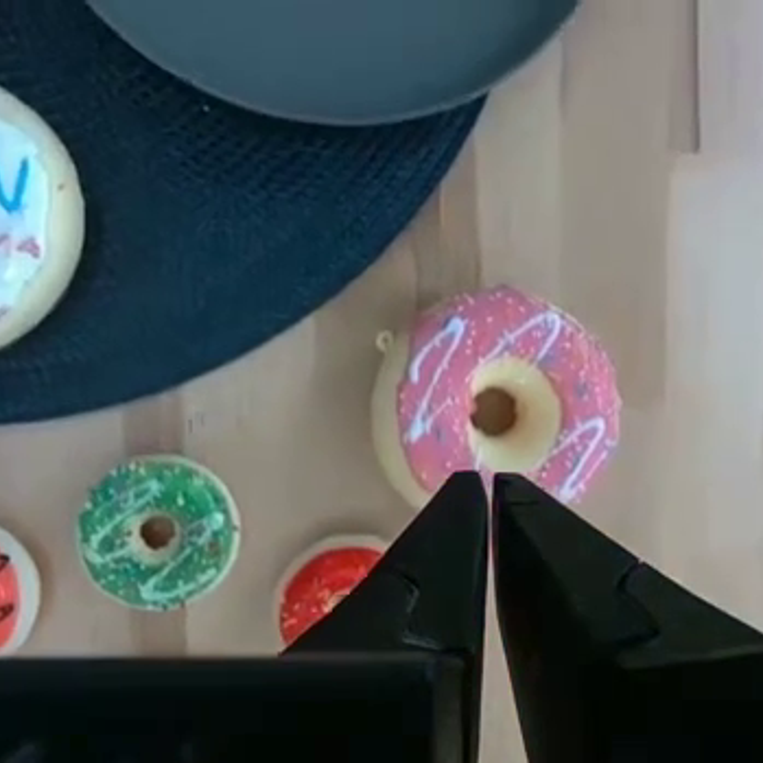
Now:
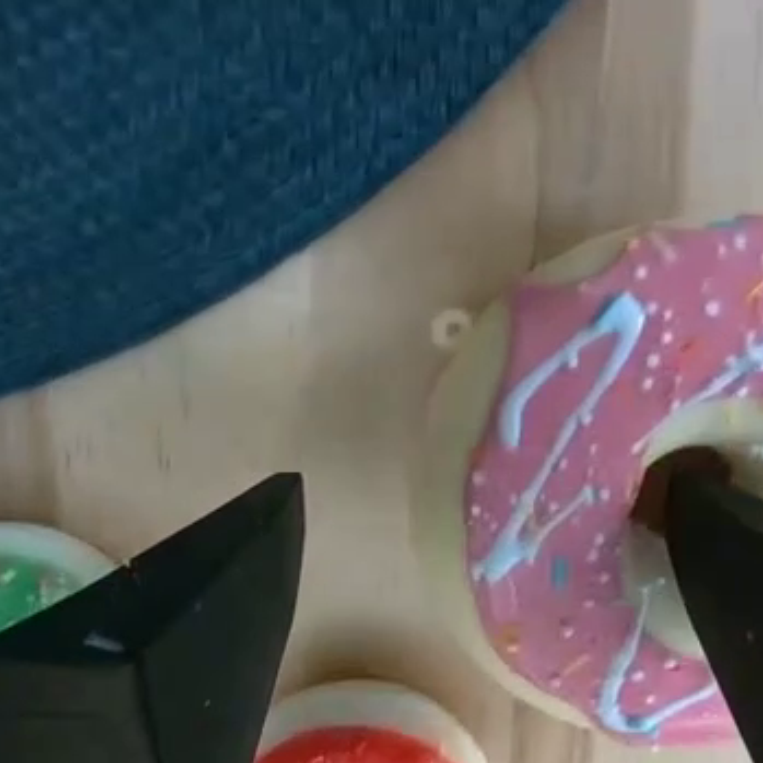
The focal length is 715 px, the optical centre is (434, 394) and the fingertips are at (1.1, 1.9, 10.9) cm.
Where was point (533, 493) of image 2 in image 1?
[425, 400]
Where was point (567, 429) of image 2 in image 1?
[437, 372]
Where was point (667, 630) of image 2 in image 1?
[492, 464]
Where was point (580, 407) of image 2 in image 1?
[442, 363]
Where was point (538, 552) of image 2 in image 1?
[431, 427]
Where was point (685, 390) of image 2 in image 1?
[483, 353]
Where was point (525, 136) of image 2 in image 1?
[409, 262]
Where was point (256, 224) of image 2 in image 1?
[290, 303]
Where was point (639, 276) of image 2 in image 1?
[460, 309]
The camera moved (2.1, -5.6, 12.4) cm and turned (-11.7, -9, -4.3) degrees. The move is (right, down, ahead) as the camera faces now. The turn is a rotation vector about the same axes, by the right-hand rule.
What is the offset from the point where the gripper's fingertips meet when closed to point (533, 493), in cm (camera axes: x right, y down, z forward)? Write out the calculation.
Same point in image 1: (425, 400)
Lens distortion: small
Corrected for the turn = (425, 400) rotated by (11.7, 9, 4.3) degrees = (544, 255)
Shift in y = 255 - 493 = -238 px
Pixels from centre = 255 - 394 = -139 px
Depth = (focal length * move down - pixels from centre * move ahead) / shift = (715 * (-5.6) - (-139) * 12.4) / (-238) = (-4004 - (-1723.6)) / (-238) = -2280.4 / (-238) = 9.6 cm
Right of the camera = (x - centre x) * depth / focal length = (533 - 434) * 9.6 / 715 = 1.3 cm
Down from the camera = (y - centre y) * depth / focal length = (493 - 394) * 9.6 / 715 = 1.3 cm
Offset = (right, down, depth) - fingertips = (1.3, 1.3, 9.6) - (1.1, 1.9, 10.9) = (0.2, -0.6, -1.3) cm
Between the fingers? yes
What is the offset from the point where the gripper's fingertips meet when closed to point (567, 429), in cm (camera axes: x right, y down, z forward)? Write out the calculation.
Same point in image 1: (437, 372)
Lens distortion: small
Corrected for the turn = (437, 372) rotated by (11.7, 9, 4.3) degrees = (560, 226)
Shift in y = 226 - 429 = -203 px
Pixels from centre = 226 - 394 = -168 px
Depth = (focal length * move down - pixels from centre * move ahead) / shift = (715 * (-5.6) - (-168) * 12.4) / (-203) = (-4004 - (-2083.2)) / (-203) = -1920.8 / (-203) = 9.5 cm
Right of the camera = (x - centre x) * depth / focal length = (567 - 434) * 9.5 / 715 = 1.8 cm
Down from the camera = (y - centre y) * depth / focal length = (429 - 394) * 9.5 / 715 = 0.5 cm
Offset = (right, down, depth) - fingertips = (1.8, 0.5, 9.5) - (1.1, 1.9, 10.9) = (0.7, -1.4, -1.4) cm
Between the fingers? no
